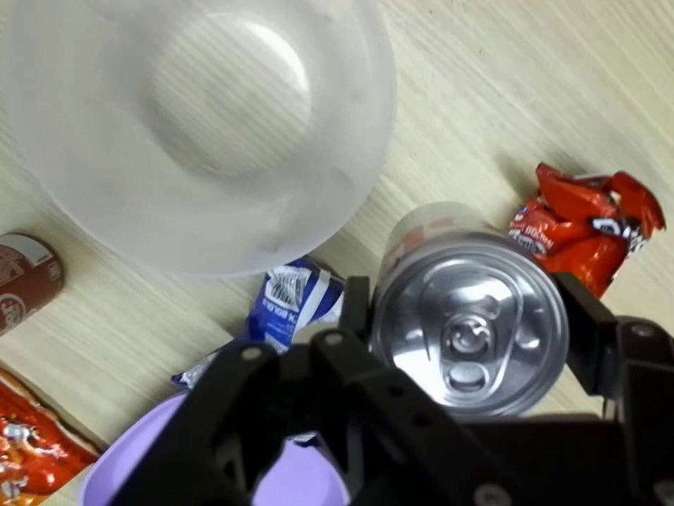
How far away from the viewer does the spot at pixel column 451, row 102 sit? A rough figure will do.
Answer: It's 0.35 m away.
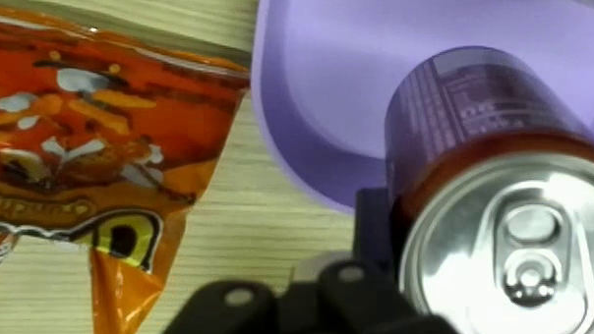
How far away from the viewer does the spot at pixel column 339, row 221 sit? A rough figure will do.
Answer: It's 0.33 m away.
